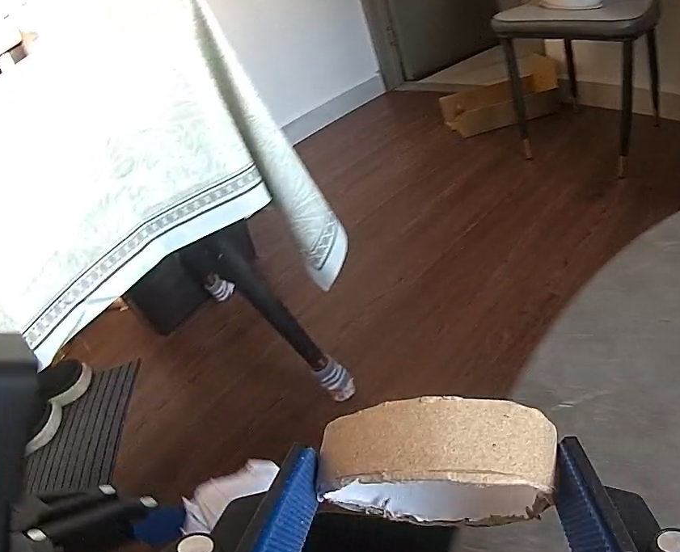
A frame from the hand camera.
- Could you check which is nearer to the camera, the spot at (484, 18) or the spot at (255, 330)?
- the spot at (255, 330)
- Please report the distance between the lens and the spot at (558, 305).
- approximately 34.6 inches
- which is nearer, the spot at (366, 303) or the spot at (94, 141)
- the spot at (94, 141)
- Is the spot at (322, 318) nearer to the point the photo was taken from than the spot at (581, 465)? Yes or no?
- no
